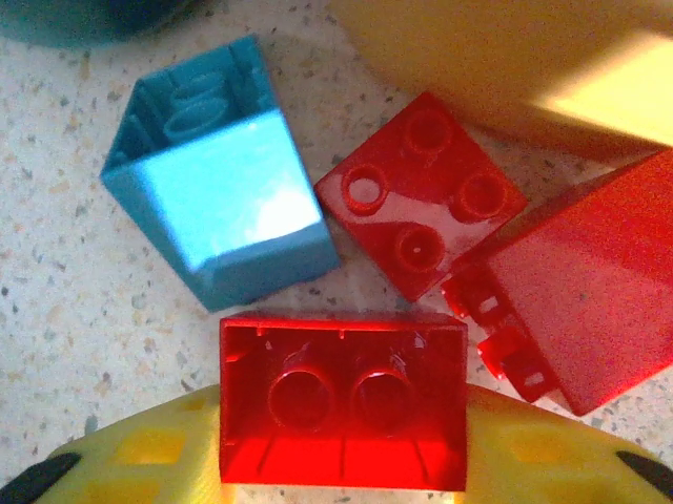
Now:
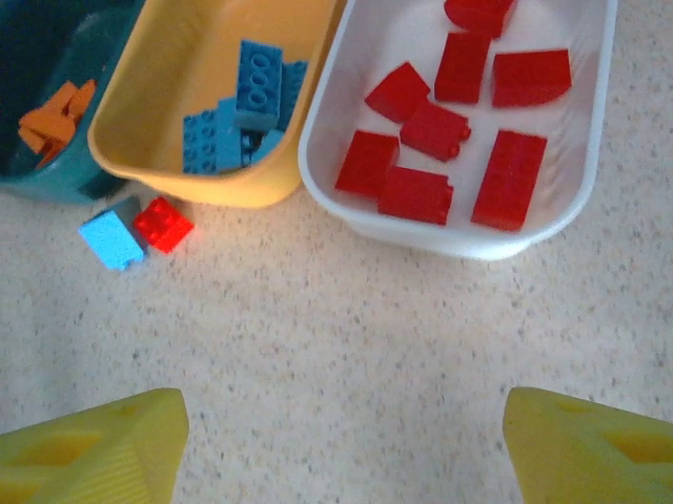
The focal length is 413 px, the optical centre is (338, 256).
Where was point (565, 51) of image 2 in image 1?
out of view
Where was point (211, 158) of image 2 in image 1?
out of view
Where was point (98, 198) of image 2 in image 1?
[129, 29]
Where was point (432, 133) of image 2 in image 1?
out of view
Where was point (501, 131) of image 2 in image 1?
out of view
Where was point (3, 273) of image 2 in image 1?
out of view
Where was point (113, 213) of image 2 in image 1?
[272, 125]
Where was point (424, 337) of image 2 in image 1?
out of view
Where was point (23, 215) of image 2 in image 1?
out of view
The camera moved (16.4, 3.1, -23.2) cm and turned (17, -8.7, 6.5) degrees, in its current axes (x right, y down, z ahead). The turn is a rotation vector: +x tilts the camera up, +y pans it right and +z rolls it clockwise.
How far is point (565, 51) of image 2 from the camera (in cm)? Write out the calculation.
Same point in image 1: out of view, so can't triangulate
Depth by eye: about 27.8 cm
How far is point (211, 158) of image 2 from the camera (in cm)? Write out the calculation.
Same point in image 1: out of view, so can't triangulate
Depth by eye: about 31.4 cm
